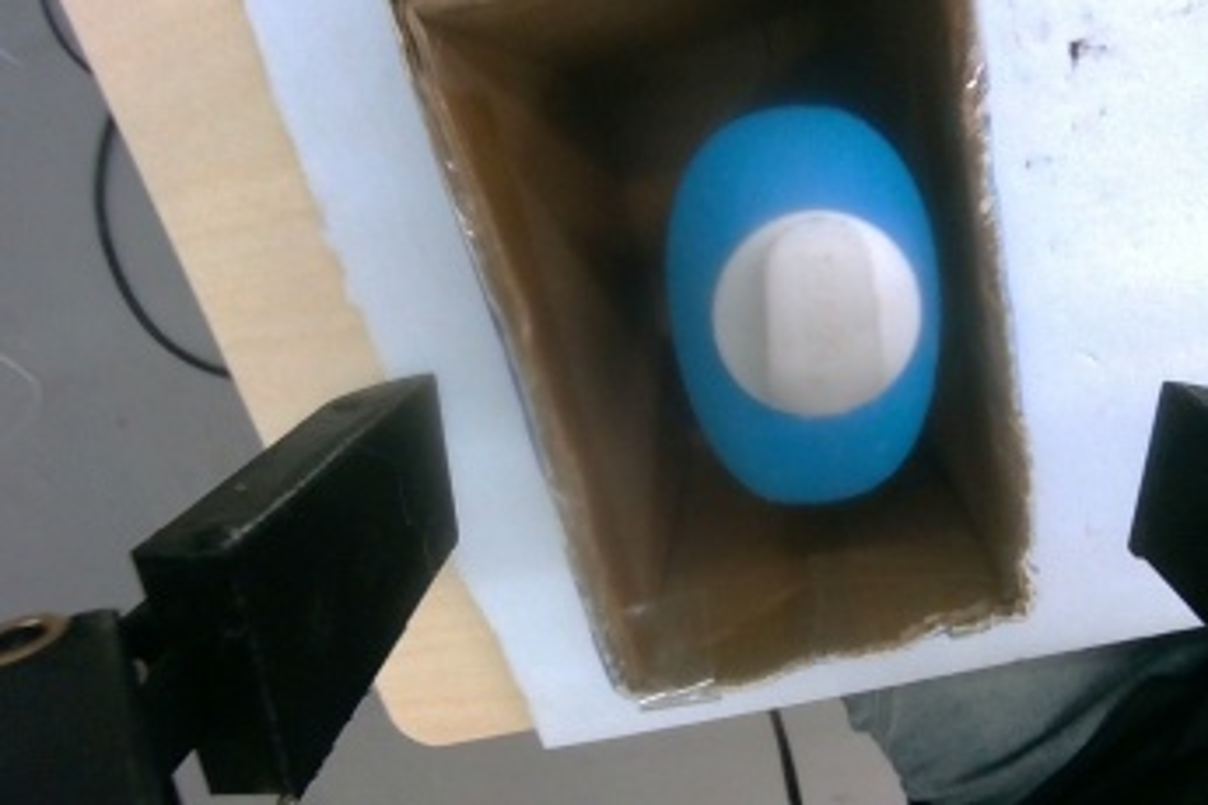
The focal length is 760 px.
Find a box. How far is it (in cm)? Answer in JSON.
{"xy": [754, 582], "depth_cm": 19.8}
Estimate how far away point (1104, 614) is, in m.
0.338
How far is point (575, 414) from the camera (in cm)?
17.0
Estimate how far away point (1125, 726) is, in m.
0.428
